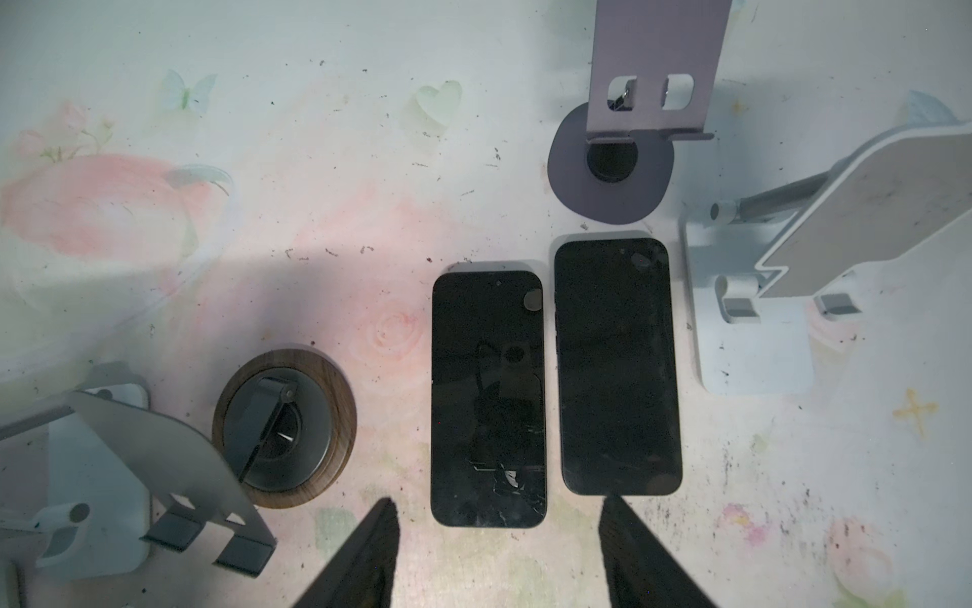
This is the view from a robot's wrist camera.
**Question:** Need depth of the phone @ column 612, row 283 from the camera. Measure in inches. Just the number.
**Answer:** 9

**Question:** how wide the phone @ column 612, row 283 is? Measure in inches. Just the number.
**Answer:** 3

